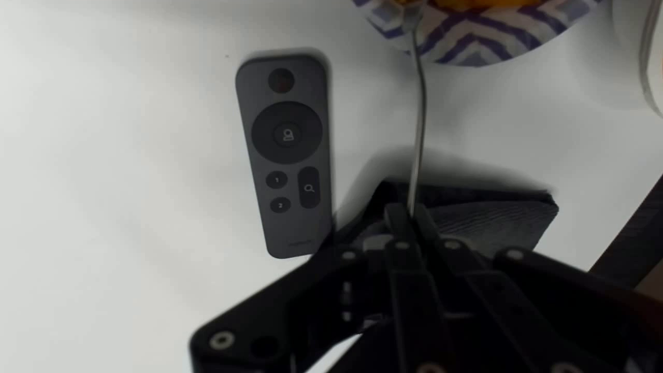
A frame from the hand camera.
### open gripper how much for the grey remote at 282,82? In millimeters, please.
46

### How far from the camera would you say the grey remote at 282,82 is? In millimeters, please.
192

